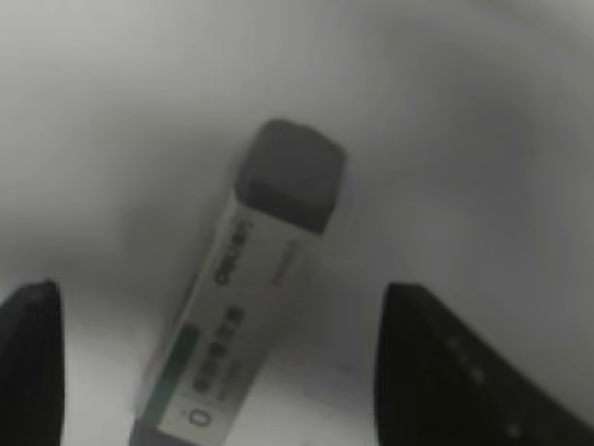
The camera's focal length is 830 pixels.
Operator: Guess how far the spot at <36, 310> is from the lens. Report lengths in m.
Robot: 0.106
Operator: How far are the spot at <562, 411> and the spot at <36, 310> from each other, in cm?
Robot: 6.2
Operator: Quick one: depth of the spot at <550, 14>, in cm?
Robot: 13.2
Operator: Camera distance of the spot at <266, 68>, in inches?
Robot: 5.4
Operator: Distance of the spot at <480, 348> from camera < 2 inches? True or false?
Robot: false
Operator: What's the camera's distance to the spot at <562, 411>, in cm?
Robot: 9.1
